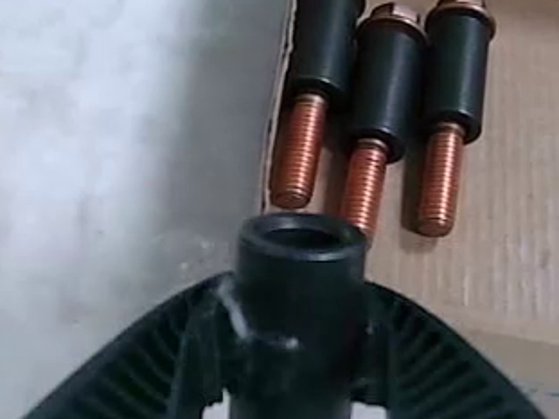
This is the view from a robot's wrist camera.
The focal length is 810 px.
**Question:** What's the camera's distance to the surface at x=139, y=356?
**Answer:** approx. 112 millimeters

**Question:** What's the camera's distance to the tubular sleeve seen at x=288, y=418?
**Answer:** approx. 124 millimeters

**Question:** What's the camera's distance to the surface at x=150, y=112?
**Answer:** approx. 212 millimeters

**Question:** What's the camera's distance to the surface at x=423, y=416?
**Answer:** approx. 98 millimeters

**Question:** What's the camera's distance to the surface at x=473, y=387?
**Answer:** approx. 103 millimeters

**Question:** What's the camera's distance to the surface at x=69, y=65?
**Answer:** approx. 216 millimeters

